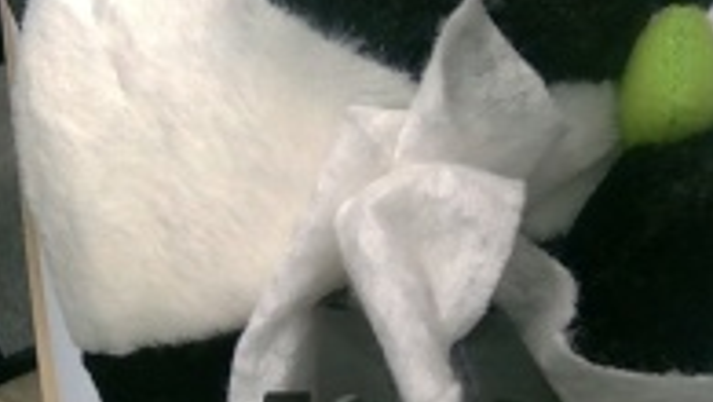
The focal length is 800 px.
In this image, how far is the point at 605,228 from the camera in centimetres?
11.3

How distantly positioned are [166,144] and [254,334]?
0.04 meters

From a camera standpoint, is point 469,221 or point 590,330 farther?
point 590,330

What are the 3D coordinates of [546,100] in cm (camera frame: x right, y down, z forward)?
(2.3, -1.2, 9.8)

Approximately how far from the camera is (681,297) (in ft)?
0.38

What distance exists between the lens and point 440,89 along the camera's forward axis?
95 mm

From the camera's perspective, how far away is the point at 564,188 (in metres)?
0.12

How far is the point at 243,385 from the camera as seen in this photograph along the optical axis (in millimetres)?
105

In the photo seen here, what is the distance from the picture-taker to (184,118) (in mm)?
132

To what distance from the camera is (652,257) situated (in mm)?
113

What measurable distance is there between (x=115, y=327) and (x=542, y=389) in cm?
7.8

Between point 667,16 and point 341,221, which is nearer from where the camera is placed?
point 341,221

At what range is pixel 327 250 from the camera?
98mm

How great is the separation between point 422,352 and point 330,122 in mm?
37

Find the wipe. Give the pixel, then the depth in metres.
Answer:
[440,217], 0.094 metres

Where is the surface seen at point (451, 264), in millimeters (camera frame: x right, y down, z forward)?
(11, 8, 95)
